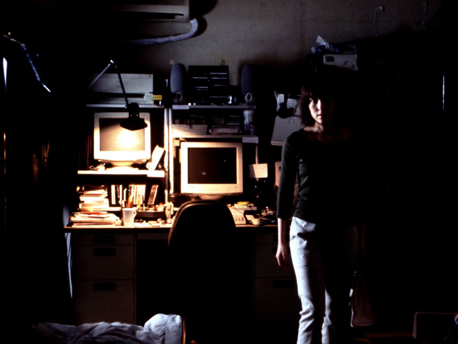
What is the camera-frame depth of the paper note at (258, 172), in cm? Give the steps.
Edges: (248, 171), (268, 171)
Actual span across the line of sight ≈ 15.7 cm
Apparent span = 268 - 248 = 20 px
Focal length ≈ 400 px
Depth = focal length * actual span / apparent span = 400 * 15.7 / 20 = 314.0 cm
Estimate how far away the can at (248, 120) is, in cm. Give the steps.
Edges: (249, 109), (249, 134)
Actual span across the line of sight ≈ 20.2 cm
Apparent span = 134 - 109 = 25 px
Depth = focal length * actual span / apparent span = 400 * 20.2 / 25 = 323.2 cm
